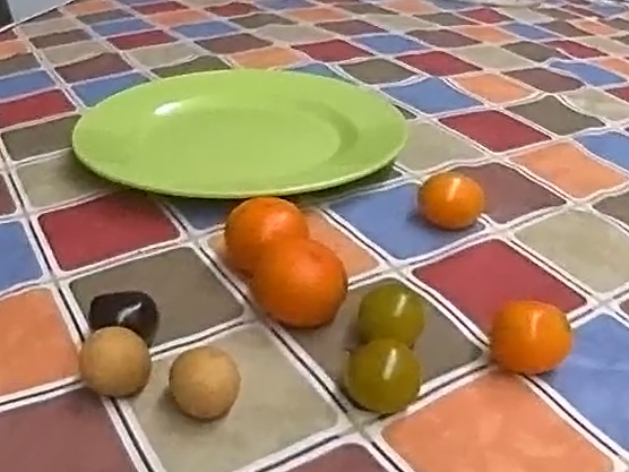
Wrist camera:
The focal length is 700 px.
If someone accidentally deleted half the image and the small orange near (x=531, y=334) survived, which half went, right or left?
left
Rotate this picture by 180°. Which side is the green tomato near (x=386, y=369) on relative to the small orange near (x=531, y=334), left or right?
right
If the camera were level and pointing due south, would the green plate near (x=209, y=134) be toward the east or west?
east
